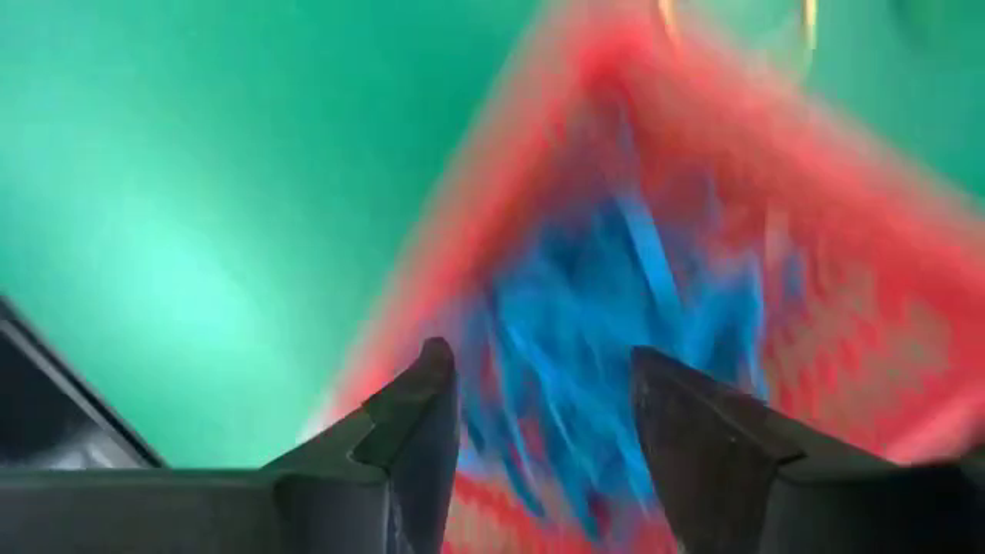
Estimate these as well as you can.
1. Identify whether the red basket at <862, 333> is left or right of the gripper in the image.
Right, I think.
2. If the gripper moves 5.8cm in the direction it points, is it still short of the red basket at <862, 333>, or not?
No
